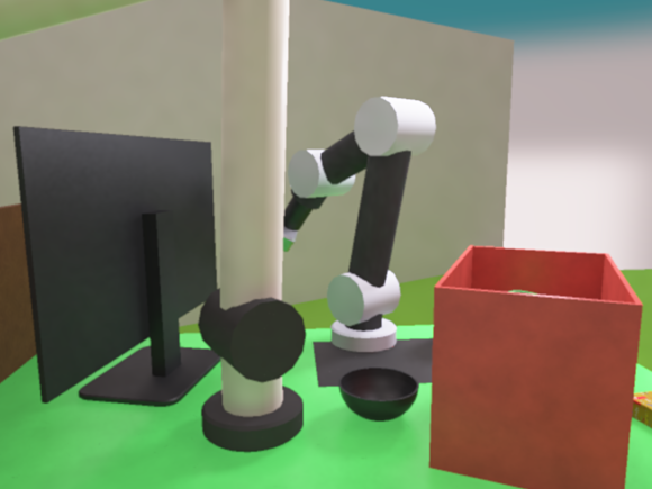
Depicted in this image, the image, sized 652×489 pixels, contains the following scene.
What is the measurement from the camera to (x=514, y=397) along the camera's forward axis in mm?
561

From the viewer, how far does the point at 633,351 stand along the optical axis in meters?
0.509

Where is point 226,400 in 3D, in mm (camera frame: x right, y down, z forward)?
(-131, 205, 676)

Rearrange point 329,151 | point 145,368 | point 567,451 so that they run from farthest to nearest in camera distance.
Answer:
point 329,151 → point 145,368 → point 567,451

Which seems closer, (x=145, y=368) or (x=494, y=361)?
(x=494, y=361)

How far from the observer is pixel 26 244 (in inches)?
23.02

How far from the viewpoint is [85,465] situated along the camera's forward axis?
617 millimetres

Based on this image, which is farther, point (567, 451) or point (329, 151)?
point (329, 151)

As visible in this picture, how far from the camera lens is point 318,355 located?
0.964 m

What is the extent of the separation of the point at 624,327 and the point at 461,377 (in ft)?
0.562

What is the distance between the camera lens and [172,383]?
2.696 ft

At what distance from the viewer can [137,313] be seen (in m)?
0.807

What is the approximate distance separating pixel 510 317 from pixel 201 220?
0.669 meters

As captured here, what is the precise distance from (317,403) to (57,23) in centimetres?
58.6

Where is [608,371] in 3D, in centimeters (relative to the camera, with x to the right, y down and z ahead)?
(28.3, 12.7, 52.0)

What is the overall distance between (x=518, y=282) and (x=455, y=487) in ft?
1.192

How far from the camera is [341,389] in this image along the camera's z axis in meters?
0.718

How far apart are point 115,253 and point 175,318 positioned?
7.13 inches

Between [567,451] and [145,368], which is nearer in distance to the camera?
[567,451]

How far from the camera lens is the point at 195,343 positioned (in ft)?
3.390

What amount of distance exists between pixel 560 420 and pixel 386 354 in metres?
0.444

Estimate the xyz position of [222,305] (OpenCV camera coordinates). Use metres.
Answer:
(-0.134, 0.078, 0.663)

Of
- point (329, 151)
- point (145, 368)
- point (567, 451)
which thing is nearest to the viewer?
point (567, 451)
